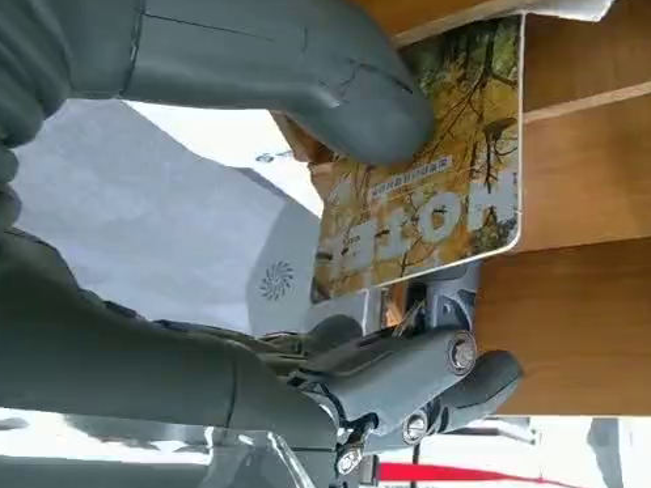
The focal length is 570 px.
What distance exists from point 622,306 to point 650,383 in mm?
30

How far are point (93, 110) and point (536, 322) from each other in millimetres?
1687

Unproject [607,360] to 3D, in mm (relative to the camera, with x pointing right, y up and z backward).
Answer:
(102, -42, -194)

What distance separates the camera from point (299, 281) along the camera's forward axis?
3.985 ft

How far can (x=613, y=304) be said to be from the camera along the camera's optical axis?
200 millimetres

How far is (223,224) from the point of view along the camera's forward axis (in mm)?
2287

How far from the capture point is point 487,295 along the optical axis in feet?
0.766

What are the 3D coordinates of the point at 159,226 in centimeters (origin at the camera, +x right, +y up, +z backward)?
(-65.6, 7.0, -238.7)

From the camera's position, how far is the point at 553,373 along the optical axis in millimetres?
204

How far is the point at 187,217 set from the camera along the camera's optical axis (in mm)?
2279

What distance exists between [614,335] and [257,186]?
180.6 centimetres

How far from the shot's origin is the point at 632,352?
19.0 centimetres

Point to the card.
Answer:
(428, 166)

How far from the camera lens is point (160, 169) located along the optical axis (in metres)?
1.939
